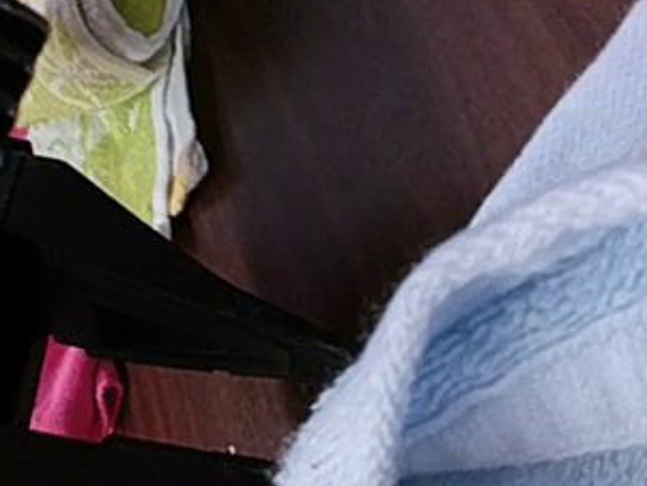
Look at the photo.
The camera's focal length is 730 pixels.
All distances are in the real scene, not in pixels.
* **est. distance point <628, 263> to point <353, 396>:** 0.044 m
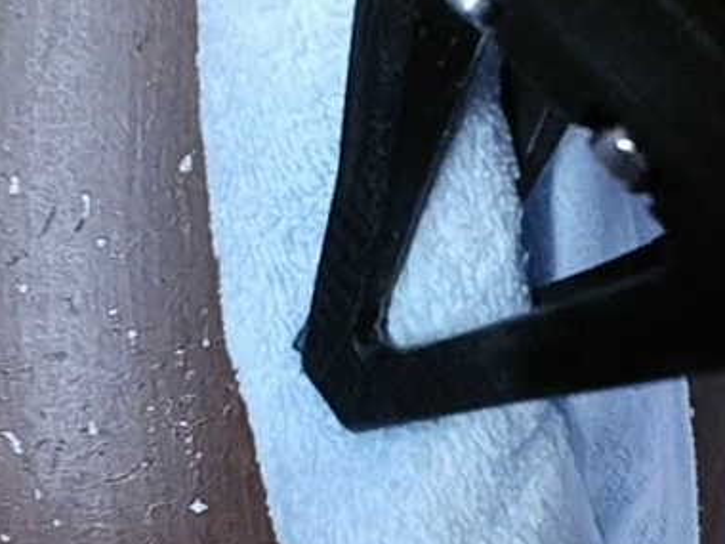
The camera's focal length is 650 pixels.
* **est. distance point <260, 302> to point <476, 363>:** 0.040 m
